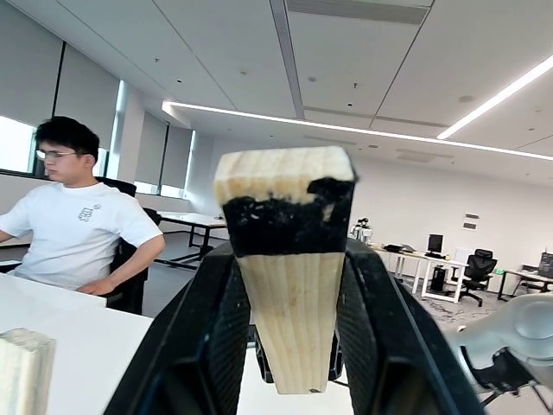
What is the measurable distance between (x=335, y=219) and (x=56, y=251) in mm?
1385

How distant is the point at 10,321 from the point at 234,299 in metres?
0.835

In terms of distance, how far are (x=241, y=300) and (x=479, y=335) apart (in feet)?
1.078

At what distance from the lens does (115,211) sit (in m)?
1.118

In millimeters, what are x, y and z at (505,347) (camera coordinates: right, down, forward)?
(226, 127, 270)

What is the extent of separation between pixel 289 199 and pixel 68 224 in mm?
1333

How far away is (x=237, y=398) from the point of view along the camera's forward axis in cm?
7.2

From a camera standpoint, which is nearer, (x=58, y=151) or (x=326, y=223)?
(x=326, y=223)

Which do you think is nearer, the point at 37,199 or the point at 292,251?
the point at 292,251

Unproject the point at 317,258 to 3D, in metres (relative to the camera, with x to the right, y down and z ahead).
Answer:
(0.008, 0.009, 0.071)

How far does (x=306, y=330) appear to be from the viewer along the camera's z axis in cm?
9.4

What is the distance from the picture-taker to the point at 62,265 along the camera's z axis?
1.078m

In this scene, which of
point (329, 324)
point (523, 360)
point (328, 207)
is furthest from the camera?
point (523, 360)

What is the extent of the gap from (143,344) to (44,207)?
4.523 feet

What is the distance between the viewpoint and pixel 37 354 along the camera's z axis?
17.8cm

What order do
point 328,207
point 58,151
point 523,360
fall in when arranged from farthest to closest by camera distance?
point 58,151
point 523,360
point 328,207

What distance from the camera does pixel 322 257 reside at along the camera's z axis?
0.231ft

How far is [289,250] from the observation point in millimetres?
69

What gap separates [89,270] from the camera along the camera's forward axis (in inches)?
44.28

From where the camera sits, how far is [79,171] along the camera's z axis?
104.7cm

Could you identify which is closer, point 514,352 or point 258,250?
point 258,250

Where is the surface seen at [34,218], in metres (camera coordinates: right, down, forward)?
(-1.019, -0.025, 1.057)
